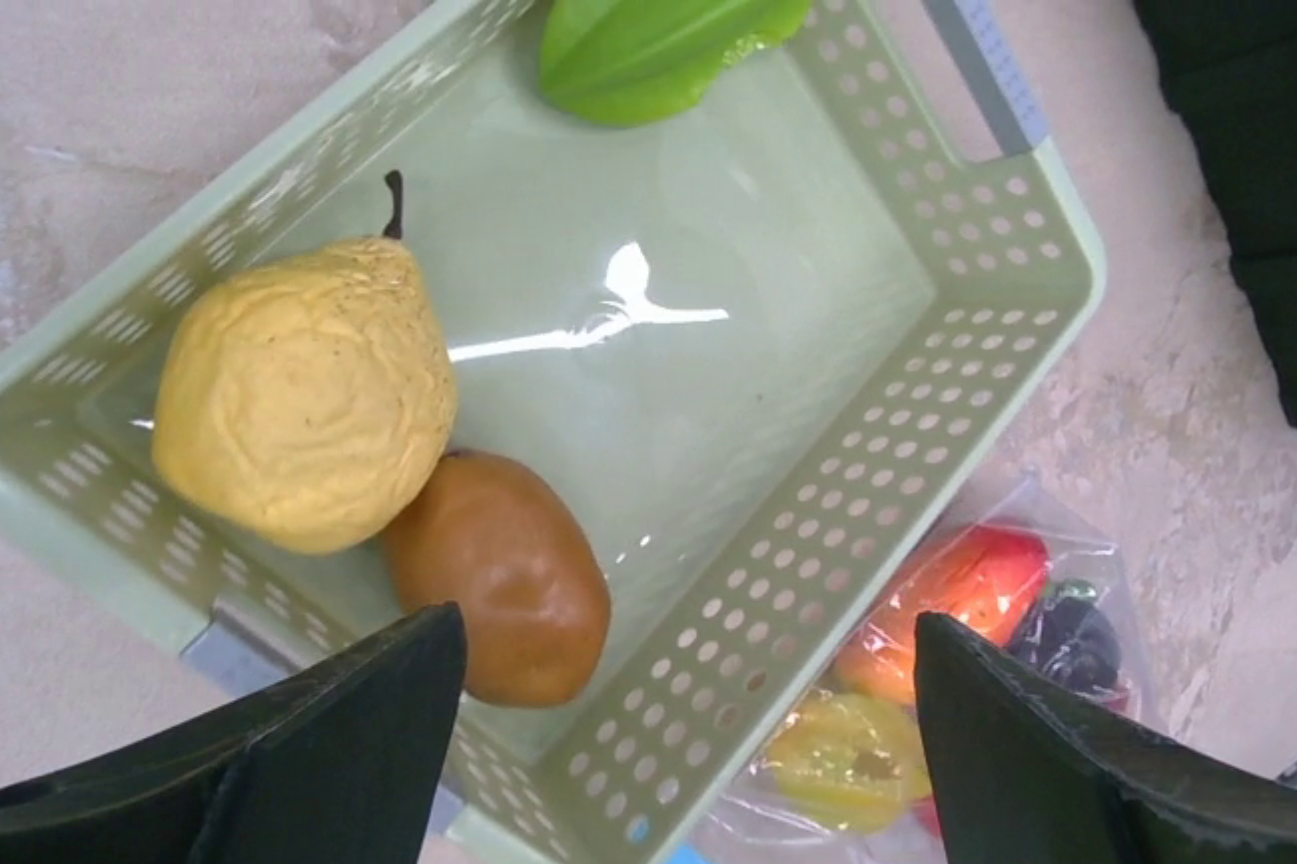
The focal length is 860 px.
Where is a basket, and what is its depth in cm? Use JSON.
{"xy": [757, 443], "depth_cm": 35.3}
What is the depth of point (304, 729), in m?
0.09
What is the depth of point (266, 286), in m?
0.21
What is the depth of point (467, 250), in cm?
28.5
